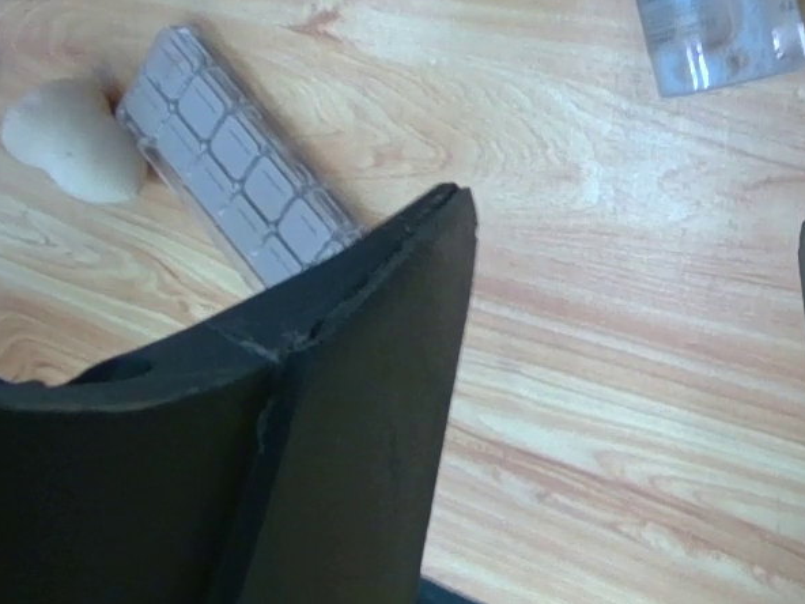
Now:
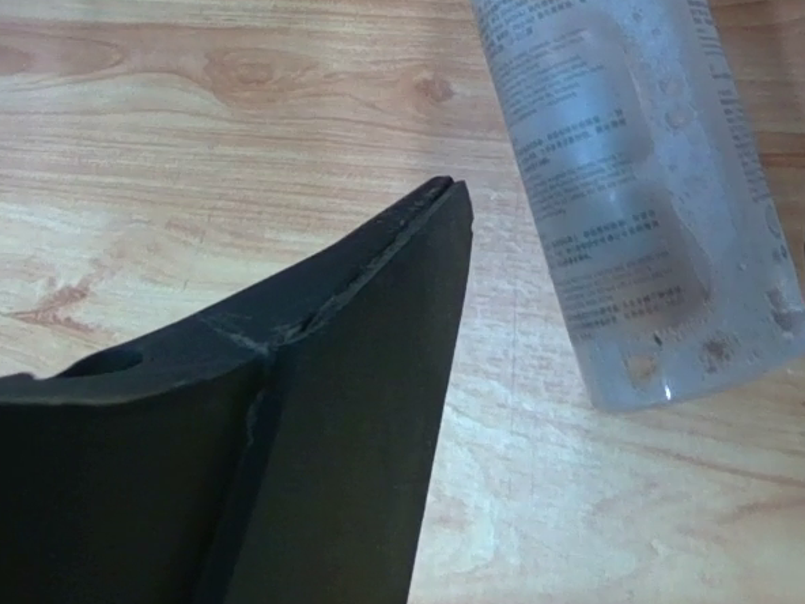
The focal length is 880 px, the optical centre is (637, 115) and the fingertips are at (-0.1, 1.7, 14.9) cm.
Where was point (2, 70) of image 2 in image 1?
out of view
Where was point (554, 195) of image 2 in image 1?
out of view
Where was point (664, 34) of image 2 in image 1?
out of view
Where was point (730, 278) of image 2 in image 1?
[750, 15]
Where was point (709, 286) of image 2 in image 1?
[734, 20]
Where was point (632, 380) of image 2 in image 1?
[682, 76]
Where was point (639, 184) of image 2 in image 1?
out of view
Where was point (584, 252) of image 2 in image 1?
out of view
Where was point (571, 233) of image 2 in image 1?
out of view
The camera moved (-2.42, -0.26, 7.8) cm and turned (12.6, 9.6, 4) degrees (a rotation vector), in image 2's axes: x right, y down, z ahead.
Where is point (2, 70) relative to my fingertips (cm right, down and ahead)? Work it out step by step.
Same point in image 1: out of view, so can't triangulate
Estimated depth ≈ 21.8 cm
Right of the camera ≈ -16.0 cm
Down from the camera ≈ -1.1 cm
From the fingertips = (right, down, depth) − fingertips = (-16.0, -1.1, 21.8) − (-0.1, 1.7, 14.9) = (-15.9, -2.8, 6.9) cm
If I closed now, would that point be between the fingertips? no
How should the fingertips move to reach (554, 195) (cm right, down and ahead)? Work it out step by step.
Same point in image 1: out of view, so can't triangulate
Estimated depth ≈ 14.4 cm
Right of the camera = (x − centre x) × depth ÷ focal length = (554 − 637) × 14.4 ÷ 880 = -1.4 cm
Down from the camera = (y − centre y) × depth ÷ focal length = (195 − 115) × 14.4 ÷ 880 = 1.3 cm
From the fingertips = (right, down, depth) − fingertips = (-1.4, 1.3, 14.4) − (-0.1, 1.7, 14.9) = (-1.3, -0.4, -0.5) cm
If I closed now, would that point be between the fingertips? yes
